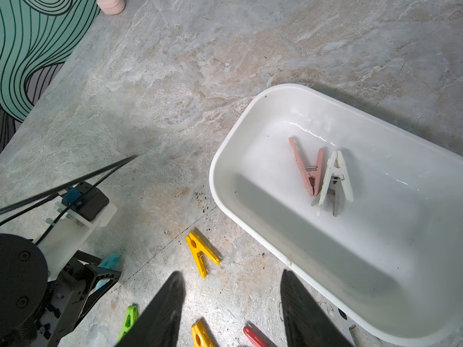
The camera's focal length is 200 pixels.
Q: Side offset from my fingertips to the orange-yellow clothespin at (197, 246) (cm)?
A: 4.2 cm to the left
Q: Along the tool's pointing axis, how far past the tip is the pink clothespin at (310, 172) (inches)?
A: approximately 6.3 in
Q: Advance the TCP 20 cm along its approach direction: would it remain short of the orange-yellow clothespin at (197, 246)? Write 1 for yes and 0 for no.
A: 0
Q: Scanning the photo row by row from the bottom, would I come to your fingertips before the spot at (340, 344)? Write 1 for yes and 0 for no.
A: 0
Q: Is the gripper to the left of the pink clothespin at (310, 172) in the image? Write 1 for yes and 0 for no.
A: 1
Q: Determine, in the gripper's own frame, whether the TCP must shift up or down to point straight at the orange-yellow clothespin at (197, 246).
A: down
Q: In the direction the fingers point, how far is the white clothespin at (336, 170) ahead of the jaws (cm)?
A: approximately 15.6 cm
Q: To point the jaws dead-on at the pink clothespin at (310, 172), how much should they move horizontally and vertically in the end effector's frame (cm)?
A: 10.4 cm to the right, 2.5 cm down
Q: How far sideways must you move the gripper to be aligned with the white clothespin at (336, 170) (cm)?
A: 13.2 cm to the right
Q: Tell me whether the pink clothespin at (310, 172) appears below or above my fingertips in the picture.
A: above
